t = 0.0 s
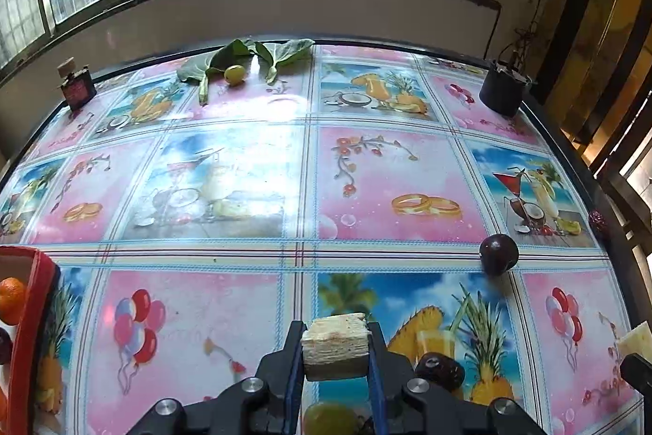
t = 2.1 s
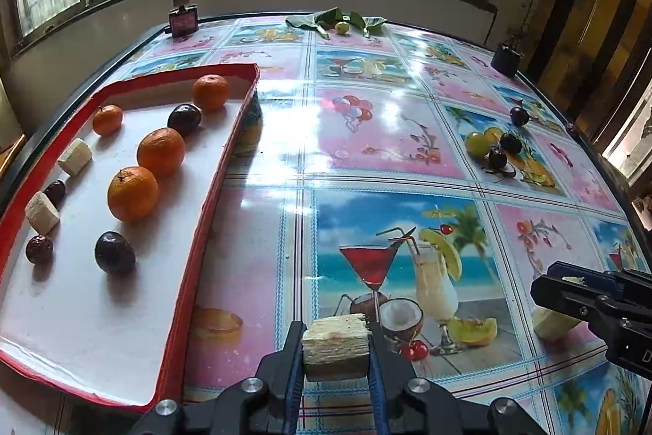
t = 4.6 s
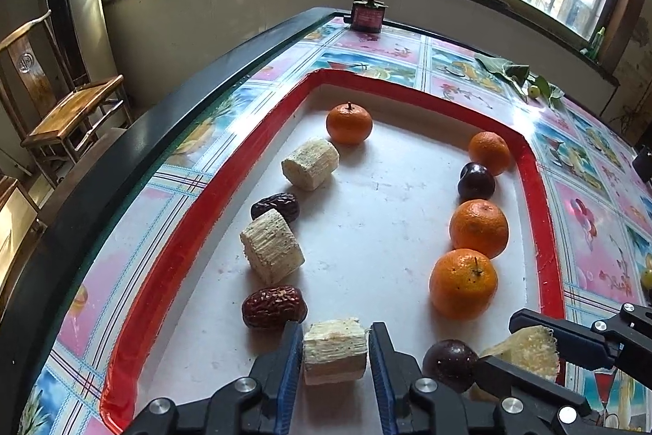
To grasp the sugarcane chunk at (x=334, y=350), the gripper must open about 2.4 centimetres.
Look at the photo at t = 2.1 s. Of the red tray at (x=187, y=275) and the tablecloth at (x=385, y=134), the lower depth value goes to the red tray.
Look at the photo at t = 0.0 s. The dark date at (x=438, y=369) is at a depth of 13.1 centimetres.
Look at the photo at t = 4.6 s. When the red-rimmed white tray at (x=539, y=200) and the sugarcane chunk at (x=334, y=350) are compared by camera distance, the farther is the red-rimmed white tray.
